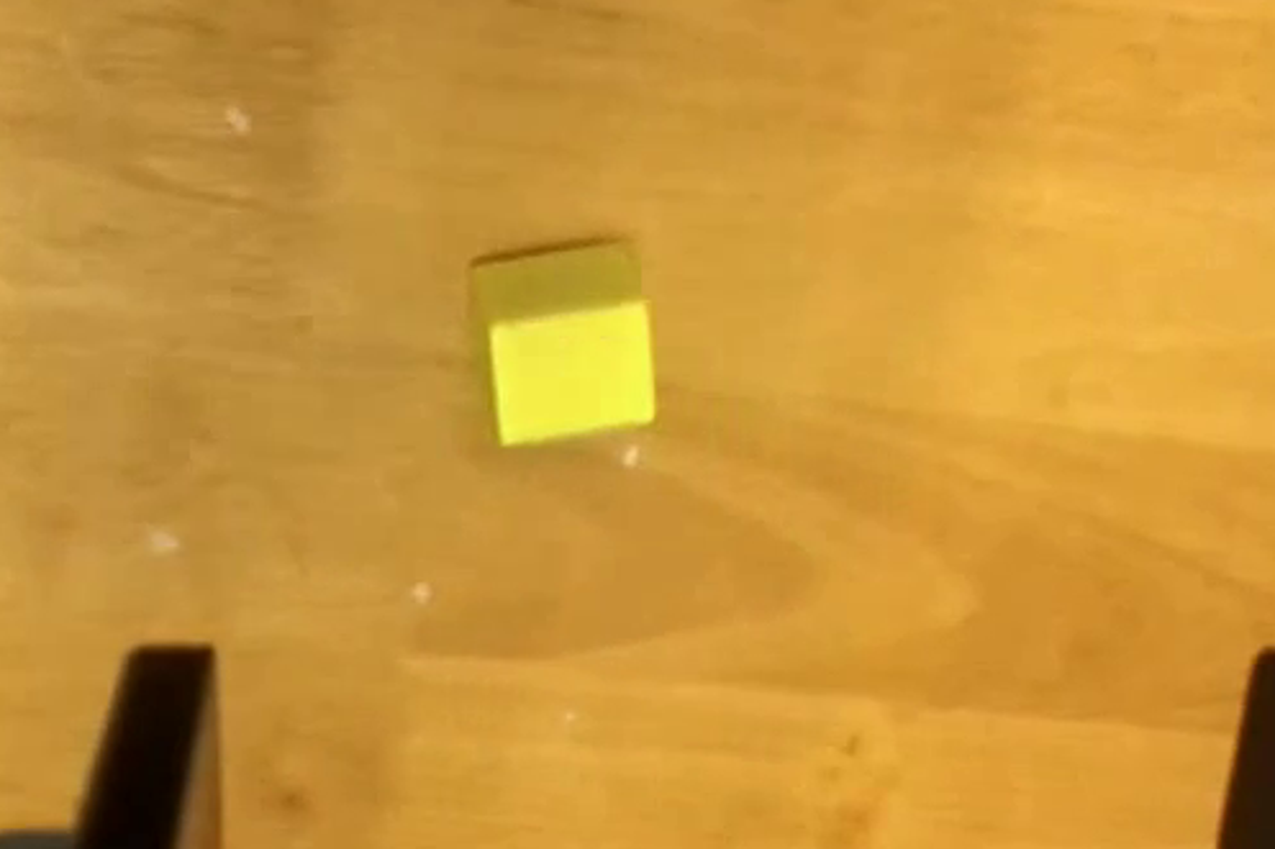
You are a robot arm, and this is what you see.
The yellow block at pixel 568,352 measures 0.035 meters across.
